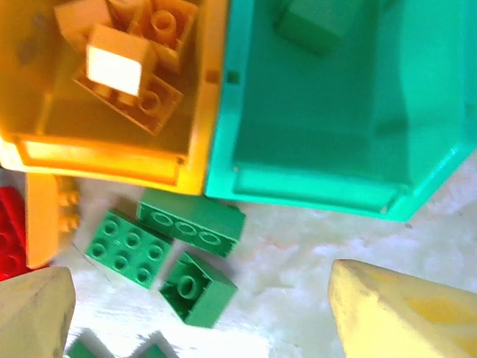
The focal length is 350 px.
**If the photo were flipped horizontally, which side would the yellow-orange bin near (6, 20) be on, left or right?**
right

**The green bin near (432, 64) gets reached by a sideways scan starting at the image centre if the scan goes which way, right or left?**
right

**Could the gripper sweep through the whole right half of the photo and hit the part of the green bin near (432, 64)?**
yes

